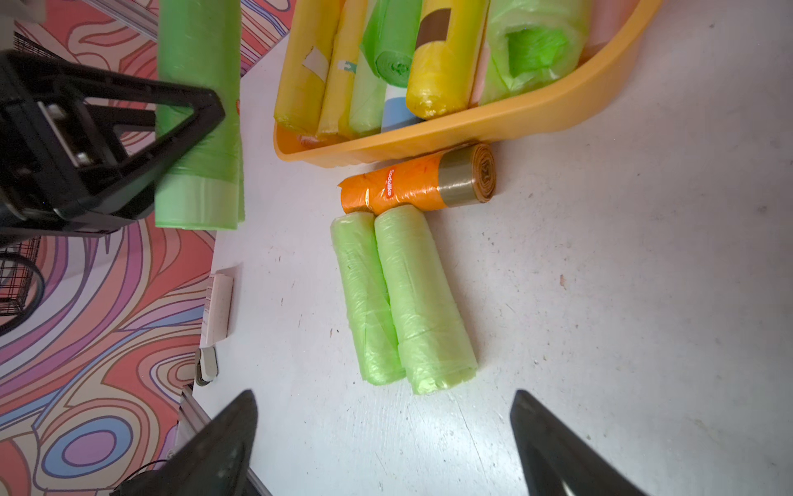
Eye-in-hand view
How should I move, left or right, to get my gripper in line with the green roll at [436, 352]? Right
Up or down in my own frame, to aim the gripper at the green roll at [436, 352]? Down
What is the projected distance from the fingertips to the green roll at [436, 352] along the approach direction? 0.083 meters
